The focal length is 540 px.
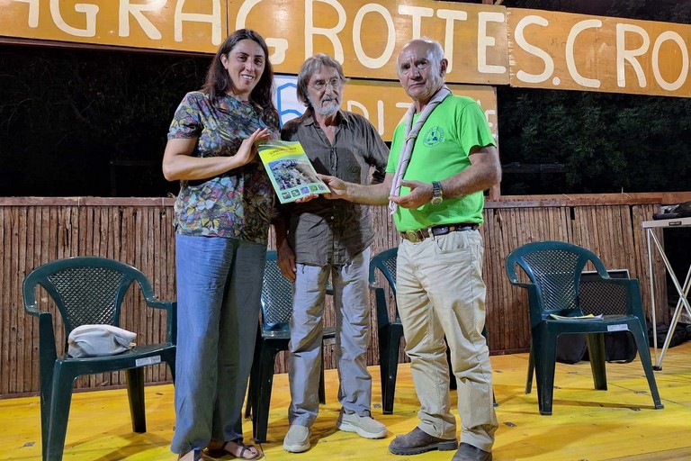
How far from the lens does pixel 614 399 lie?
11.0ft

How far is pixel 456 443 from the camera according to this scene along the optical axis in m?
2.48

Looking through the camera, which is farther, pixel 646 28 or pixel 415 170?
pixel 646 28

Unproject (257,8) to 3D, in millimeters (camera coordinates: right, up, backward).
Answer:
(-695, 1756, -4250)

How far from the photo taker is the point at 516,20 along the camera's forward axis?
15.8ft

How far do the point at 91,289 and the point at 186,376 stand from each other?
1127mm

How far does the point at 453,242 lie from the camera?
2221mm

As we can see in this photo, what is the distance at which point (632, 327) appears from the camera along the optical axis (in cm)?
320

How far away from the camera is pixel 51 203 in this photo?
13.0 ft

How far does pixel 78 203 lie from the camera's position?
400 centimetres

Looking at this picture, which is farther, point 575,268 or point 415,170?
point 575,268

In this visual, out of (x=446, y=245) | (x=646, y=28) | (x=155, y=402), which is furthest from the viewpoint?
(x=646, y=28)

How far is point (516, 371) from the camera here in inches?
166

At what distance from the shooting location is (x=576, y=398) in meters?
3.39

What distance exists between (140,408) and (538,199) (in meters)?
3.78

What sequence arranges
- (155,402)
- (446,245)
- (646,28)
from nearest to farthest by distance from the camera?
1. (446,245)
2. (155,402)
3. (646,28)

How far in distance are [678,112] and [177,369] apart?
1068 centimetres

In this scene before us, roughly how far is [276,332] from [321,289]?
0.65 m

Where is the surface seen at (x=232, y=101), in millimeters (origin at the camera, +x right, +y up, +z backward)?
(-508, 581, -2414)

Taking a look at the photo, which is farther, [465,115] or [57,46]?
[57,46]

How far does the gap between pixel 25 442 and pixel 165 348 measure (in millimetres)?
944

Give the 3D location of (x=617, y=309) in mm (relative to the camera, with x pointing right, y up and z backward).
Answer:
(2292, -663, -4520)

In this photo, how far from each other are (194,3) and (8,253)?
231 cm
